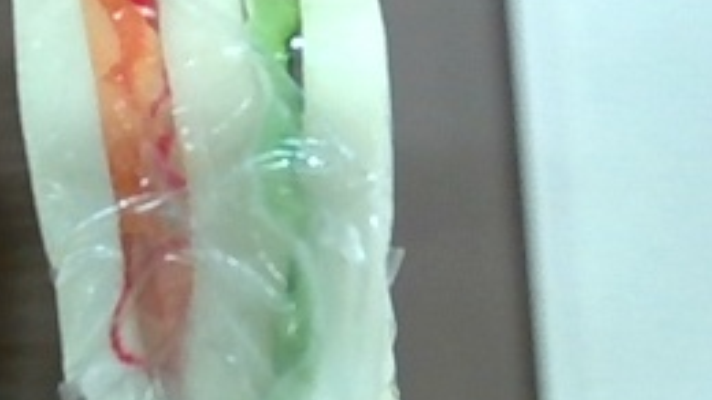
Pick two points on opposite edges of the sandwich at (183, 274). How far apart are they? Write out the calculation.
Actual size: about 4.2 cm
Opposite edges: (54, 287), (390, 255)
Size in the image = sqrt((390 - 54)^2 + (287 - 255)^2) = 338 px
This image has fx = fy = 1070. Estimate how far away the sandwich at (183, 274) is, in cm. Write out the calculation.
Distance = focal length * actual size / size in the image = 1070 * 4.2 / 338 = 13.3 cm
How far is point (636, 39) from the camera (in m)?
0.325
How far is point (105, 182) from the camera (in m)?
0.136
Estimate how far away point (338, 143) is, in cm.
13.9
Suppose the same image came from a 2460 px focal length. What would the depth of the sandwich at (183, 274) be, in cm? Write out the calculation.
Distance = focal length * actual size / size in the image = 2460 * 4.2 / 338 = 30.6 cm
